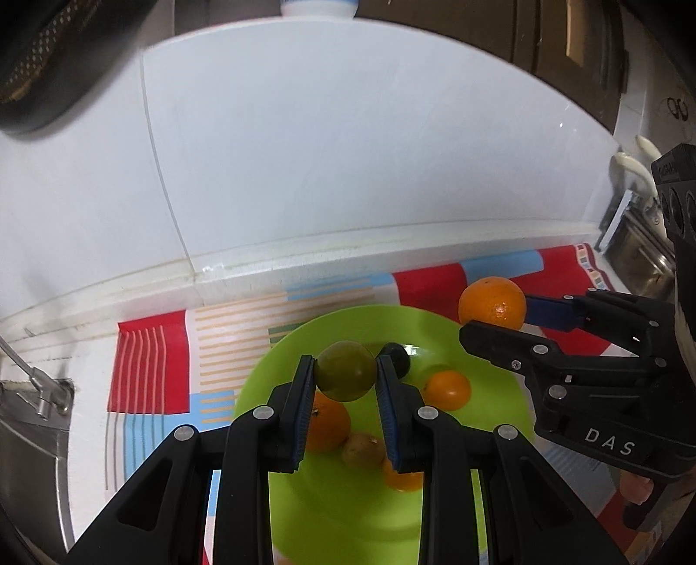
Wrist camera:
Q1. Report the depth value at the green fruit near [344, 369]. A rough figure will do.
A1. approximately 10 centimetres

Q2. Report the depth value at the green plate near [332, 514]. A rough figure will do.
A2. approximately 13 centimetres

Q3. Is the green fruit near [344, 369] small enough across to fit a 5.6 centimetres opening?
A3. yes

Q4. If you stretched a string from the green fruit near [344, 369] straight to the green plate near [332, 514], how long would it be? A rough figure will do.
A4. approximately 11 centimetres

